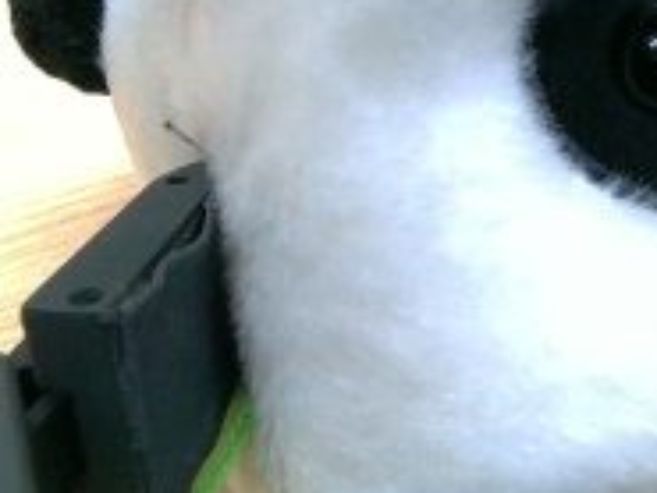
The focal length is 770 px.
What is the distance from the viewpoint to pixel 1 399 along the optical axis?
7.1 cm

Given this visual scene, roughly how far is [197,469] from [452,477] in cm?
2.9

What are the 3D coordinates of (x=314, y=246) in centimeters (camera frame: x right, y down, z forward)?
(-0.1, 0.0, 9.0)

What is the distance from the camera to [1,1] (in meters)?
0.204

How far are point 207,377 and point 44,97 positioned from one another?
4.83 inches

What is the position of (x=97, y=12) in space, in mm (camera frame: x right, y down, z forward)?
(-37, -39, 132)

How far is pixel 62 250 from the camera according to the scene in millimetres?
165

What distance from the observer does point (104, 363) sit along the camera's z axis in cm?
7.4

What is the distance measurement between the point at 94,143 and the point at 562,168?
0.128m

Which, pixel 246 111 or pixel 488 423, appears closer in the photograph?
pixel 488 423

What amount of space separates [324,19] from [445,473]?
5.0cm

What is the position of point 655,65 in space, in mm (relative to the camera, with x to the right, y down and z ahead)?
(34, -19, 76)

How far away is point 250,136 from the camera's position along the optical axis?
3.39 inches

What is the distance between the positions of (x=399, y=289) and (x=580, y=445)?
0.026m

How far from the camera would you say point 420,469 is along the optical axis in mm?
74

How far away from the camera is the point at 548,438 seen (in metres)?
0.069

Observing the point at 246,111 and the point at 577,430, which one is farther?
the point at 246,111

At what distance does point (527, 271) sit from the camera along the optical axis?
0.080 meters

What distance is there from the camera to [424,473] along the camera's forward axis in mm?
74

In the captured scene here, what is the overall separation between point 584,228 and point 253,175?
0.035 meters
